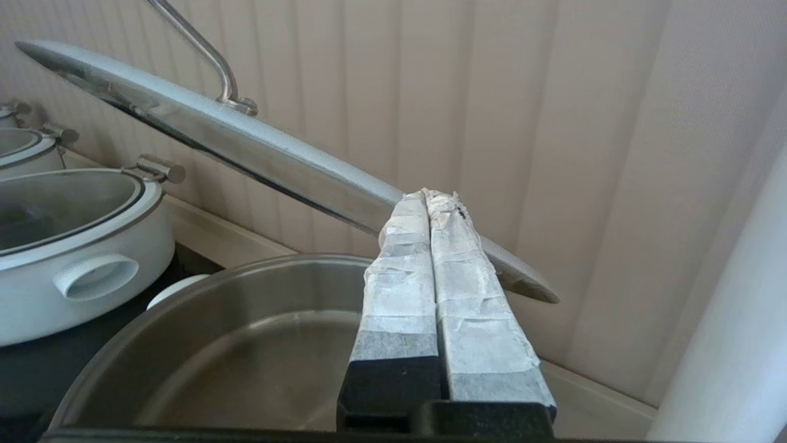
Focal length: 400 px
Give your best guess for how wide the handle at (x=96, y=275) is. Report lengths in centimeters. 4.6 centimeters
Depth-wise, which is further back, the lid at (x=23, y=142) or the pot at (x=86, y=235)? the lid
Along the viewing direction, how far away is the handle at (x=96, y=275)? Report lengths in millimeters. 458 millimeters
